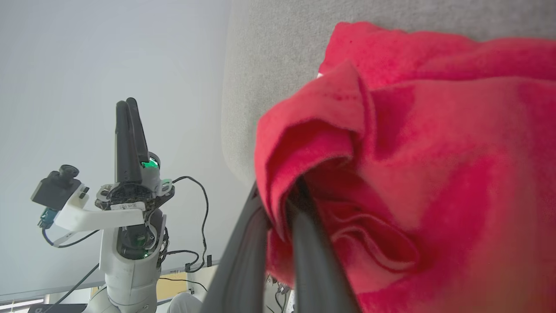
- Find the distance between the spot at [436, 51] and the camera. Use centimeters. Don't use digits.
- eleven centimetres
- In this picture, how far from the camera is the spot at [146, 91] in centimeters? Don't use digits.
- fifty-nine centimetres
- Tell me how far into the scene the spot at [81, 126] sits, measured from the camera. Use centimeters. Don't use digits.
- fifty-seven centimetres
